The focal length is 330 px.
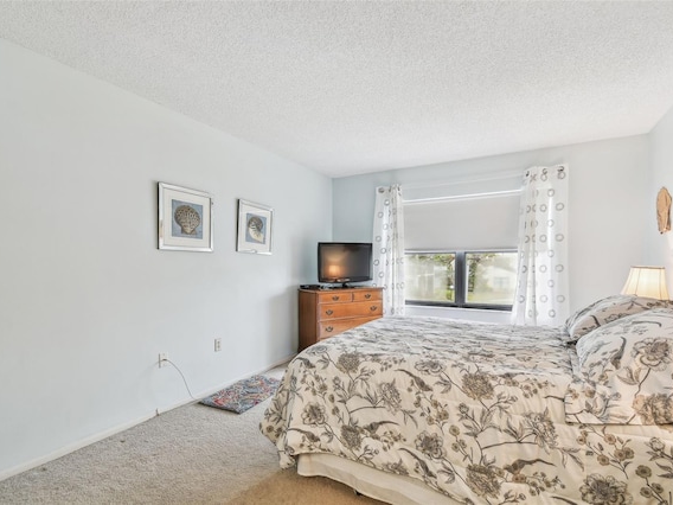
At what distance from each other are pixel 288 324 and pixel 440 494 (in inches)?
111

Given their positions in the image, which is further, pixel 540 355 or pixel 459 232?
pixel 459 232

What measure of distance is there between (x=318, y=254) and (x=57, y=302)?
271cm

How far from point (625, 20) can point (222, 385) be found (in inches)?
151

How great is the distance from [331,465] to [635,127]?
3.86 m

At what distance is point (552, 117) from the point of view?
2908 mm

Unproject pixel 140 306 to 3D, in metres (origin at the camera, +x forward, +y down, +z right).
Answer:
(2.54, 0.41, -1.50)

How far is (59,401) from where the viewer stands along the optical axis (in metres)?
2.10

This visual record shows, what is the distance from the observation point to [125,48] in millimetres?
1983

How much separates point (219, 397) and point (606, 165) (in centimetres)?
439

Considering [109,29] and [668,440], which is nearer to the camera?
[668,440]

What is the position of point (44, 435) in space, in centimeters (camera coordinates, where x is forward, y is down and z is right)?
(203, 111, -178)

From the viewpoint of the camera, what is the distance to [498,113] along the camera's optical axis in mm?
2812

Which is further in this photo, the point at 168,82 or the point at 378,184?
the point at 378,184

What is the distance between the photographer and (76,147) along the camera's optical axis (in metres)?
2.21

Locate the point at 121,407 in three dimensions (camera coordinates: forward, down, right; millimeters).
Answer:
(2423, 1123, -1562)

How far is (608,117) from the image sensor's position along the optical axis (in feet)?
9.53

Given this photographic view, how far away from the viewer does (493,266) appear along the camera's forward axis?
4054mm

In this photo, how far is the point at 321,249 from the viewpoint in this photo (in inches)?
168

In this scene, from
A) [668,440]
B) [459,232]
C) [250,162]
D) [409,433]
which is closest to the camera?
[668,440]

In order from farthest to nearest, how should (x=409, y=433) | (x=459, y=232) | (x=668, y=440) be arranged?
(x=459, y=232), (x=409, y=433), (x=668, y=440)

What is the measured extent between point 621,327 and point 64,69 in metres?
3.51

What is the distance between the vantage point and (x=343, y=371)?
5.87 ft
